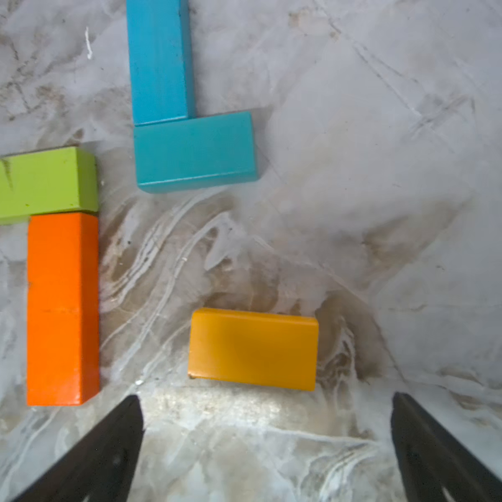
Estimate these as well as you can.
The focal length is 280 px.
Query: how far is the teal painted wooden block at column 200, row 152 away from the gripper tips
Measure in millimetres.
Result: Around 109 millimetres.
Query: After a 70 millimetres push forward along its pointing axis, is the end effector still shy of the orange-yellow block at column 247, row 347? Write 1 for yes and 0 for no.
Result: 0
Query: does the tool need to go right to center on the orange-yellow block at column 247, row 347
Write 1 for yes and 0 for no.
Result: 0
